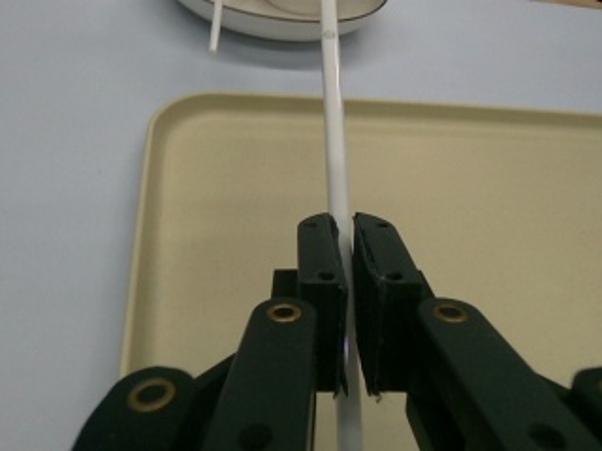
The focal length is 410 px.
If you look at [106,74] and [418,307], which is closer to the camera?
[418,307]

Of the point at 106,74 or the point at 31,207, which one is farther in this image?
the point at 106,74

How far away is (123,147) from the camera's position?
206mm

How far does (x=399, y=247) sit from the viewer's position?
0.087 m

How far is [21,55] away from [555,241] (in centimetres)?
32.0

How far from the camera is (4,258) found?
0.158 m

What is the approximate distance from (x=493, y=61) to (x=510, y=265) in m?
0.221

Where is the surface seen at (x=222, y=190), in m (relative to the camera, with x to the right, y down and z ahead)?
(-0.037, -0.017, 0.196)

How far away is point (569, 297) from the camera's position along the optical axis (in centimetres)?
19.2

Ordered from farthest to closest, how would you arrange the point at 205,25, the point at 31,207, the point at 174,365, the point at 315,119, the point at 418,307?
1. the point at 205,25
2. the point at 315,119
3. the point at 31,207
4. the point at 174,365
5. the point at 418,307

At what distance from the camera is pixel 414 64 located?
0.312m

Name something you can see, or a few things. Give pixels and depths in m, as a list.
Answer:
- plate [279,27]: 0.259 m
- chopstick [333,132]: 0.126 m

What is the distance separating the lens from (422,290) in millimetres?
75

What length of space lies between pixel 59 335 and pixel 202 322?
0.049 meters

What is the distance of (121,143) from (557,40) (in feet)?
1.344

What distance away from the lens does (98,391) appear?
13.4cm

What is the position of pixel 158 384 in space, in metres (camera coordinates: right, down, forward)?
(-0.020, 0.023, 0.058)

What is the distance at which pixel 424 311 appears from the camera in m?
0.071
